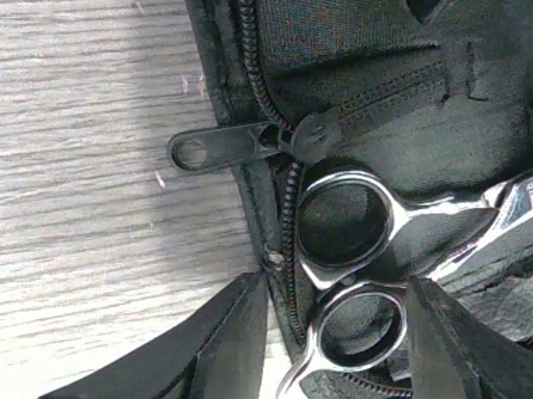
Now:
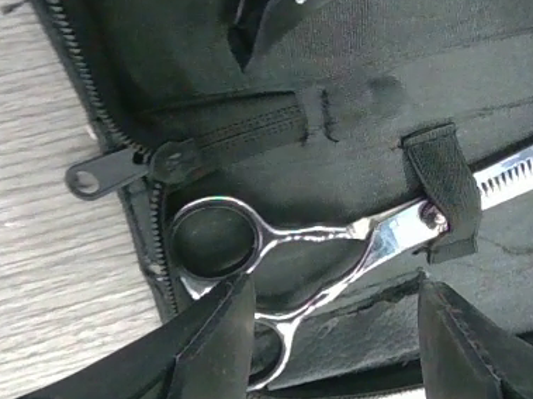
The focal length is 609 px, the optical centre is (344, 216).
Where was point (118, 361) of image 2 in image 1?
on the gripper
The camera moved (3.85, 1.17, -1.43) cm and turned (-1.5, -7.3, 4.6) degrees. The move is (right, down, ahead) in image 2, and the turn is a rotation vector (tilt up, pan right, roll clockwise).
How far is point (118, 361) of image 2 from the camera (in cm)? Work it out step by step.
Match in image 1: it moves with the camera, so can't triangulate
Estimated depth ≈ 9.0 cm
